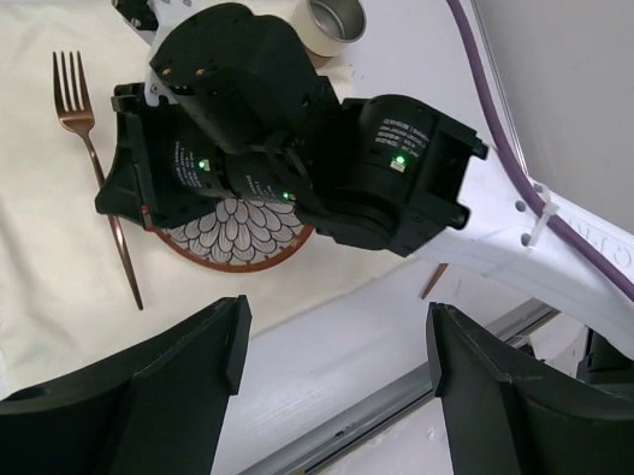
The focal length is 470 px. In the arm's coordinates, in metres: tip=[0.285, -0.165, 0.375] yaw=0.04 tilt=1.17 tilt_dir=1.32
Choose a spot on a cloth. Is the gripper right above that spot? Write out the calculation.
Cloth: at (45, 265)
Where the gripper would land: (136, 335)
Offset right in the image ~ -0.080 m
Offset up in the image ~ 0.058 m
Image right, in the arm's axes = (cos(yaw), sin(yaw)) = (cos(0.04), sin(0.04)) = (0.999, 0.040)
Image up, in the arm's axes = (-sin(yaw), cos(yaw)) = (-0.040, 0.999)
Move = offset right * image right + offset up * image up = -0.080 * (0.999, 0.040) + 0.058 * (-0.040, 0.999) = (-0.082, 0.055) m
New position = tip + move = (0.285, -0.165) + (-0.082, 0.055) = (0.203, -0.110) m
Length of the move = sqrt((-0.082)**2 + 0.055**2) = 0.099 m
Lined up (within 0.02 m)? 0.099 >= 0.02, so no
